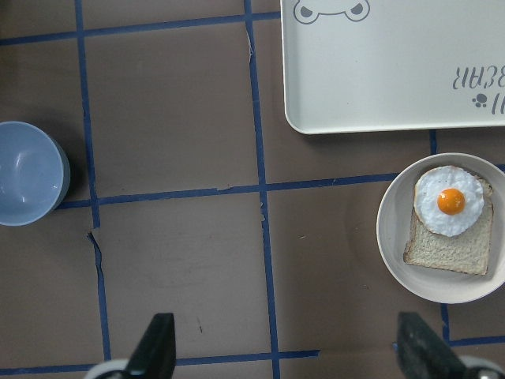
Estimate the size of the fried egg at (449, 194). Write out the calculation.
Actual span ≈ 9.0 cm
Opposite edges: (439, 233), (457, 167)
Span in pixels = sqrt((457 - 439)^2 + (233 - 167)^2) = 68 px
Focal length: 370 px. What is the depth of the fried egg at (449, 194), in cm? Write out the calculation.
Distance from the camera = focal length * actual span / span in pixels = 370 * 9.0 / 68 = 49.0 cm
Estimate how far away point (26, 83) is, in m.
0.524
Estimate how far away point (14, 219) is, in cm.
49.2
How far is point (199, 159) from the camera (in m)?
0.518
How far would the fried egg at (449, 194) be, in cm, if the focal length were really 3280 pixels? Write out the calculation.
Distance from the camera = focal length * actual span / span in pixels = 3280 * 9.0 / 68 = 434.1 cm
